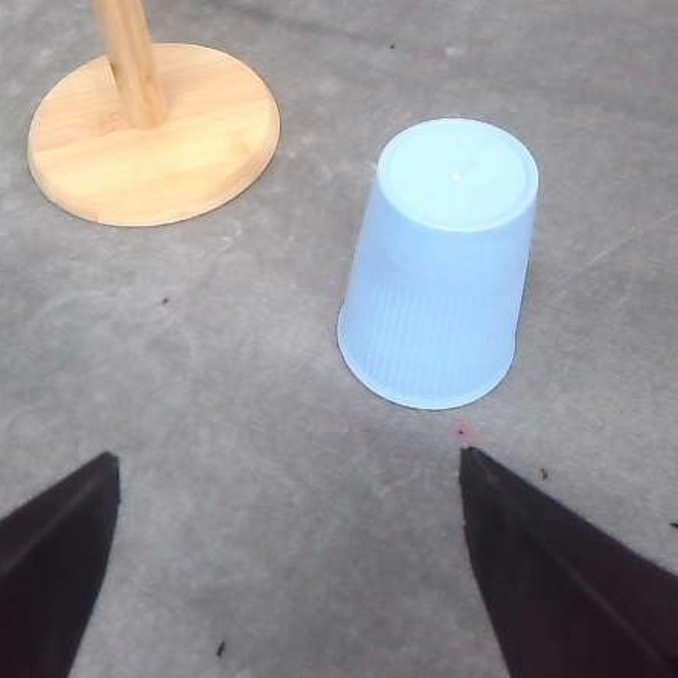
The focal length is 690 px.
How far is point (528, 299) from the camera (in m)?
0.34
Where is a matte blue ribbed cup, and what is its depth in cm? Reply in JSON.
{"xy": [426, 325], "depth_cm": 27.3}
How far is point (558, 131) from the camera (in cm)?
41.0
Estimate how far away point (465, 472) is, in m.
0.12
